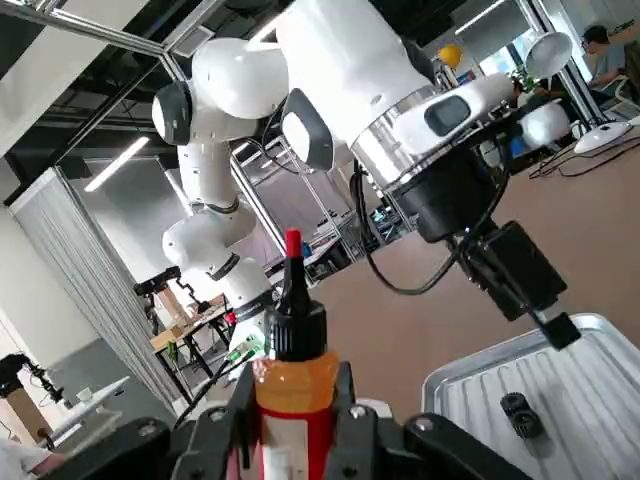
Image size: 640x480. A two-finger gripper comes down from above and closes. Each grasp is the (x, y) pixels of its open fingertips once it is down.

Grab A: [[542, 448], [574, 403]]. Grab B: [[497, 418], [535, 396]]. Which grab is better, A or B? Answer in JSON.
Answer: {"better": "B", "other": "misses"}

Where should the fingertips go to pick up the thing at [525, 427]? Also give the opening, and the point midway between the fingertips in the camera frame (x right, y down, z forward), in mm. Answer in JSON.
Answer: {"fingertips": [[499, 427], [546, 405]], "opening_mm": 43, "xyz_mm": [172, 150, 329]}

